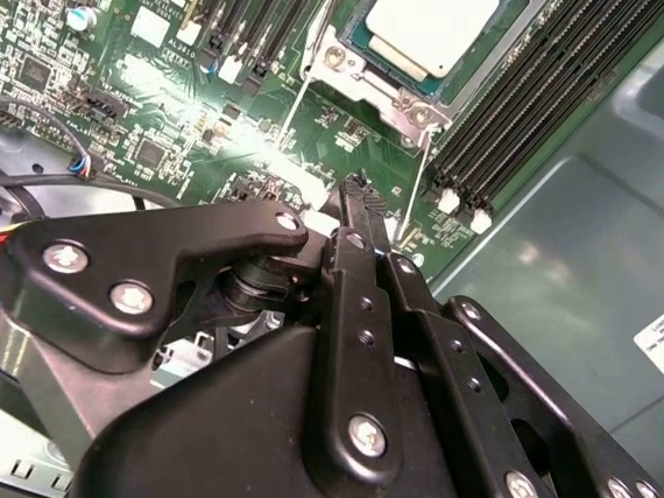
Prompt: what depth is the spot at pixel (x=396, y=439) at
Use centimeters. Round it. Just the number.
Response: 7

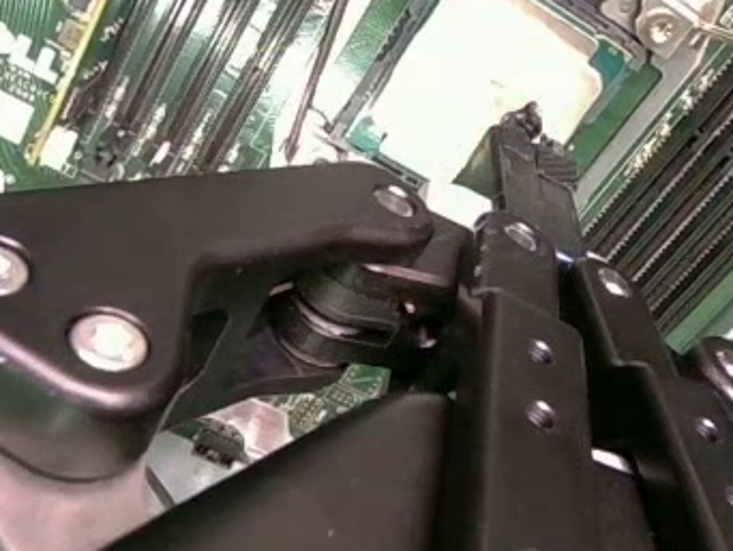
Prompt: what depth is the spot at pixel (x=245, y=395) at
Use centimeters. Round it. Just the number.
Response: 11

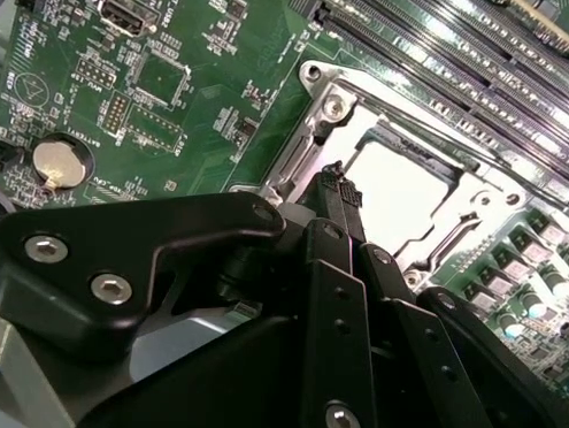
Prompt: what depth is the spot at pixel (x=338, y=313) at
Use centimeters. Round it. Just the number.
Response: 9

